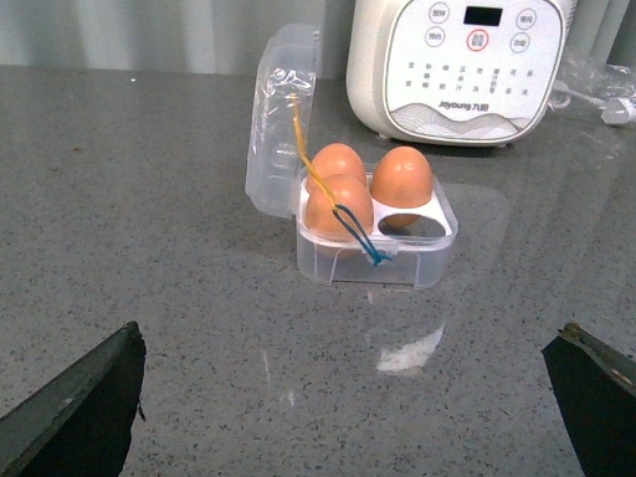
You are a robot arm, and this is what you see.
<question>What distance separates the spot at (107,211) from the camera?</question>
<answer>roughly 37.0 centimetres</answer>
<question>depth from camera for the spot at (403,261)</question>
<answer>roughly 30.1 centimetres</answer>
<question>Give me the range from the camera to the spot at (599,154).</question>
<answer>roughly 53.0 centimetres</answer>
<question>Give me the depth of the spot at (594,314).</question>
<answer>roughly 30.4 centimetres</answer>
<question>What's the range from the camera to the spot at (499,395)?</question>
<answer>roughly 24.6 centimetres</answer>
<question>Need the farther of the spot at (627,377) and the spot at (568,88) from the camera.</question>
<answer>the spot at (568,88)</answer>
<question>Not the pixel distance, the real one: how far is the spot at (627,377) from the spot at (499,395)?</question>
<answer>roughly 17.6 centimetres</answer>
<question>distance from the spot at (403,261) to the spot at (568,88)?</question>
<answer>roughly 47.7 centimetres</answer>
